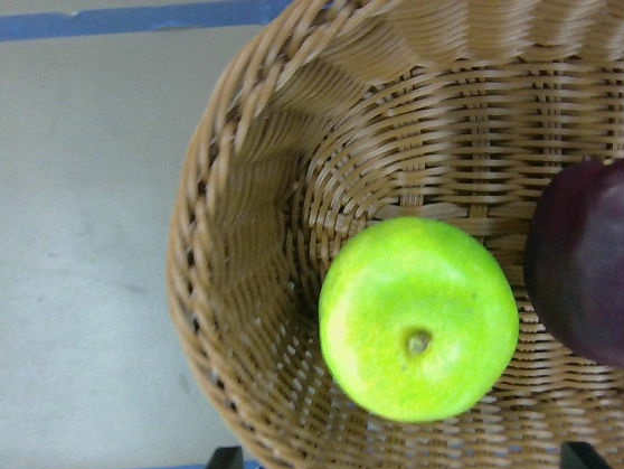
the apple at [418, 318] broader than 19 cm nope
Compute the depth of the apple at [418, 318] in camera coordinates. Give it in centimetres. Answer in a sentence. It's roughly 18.9 cm from the lens.
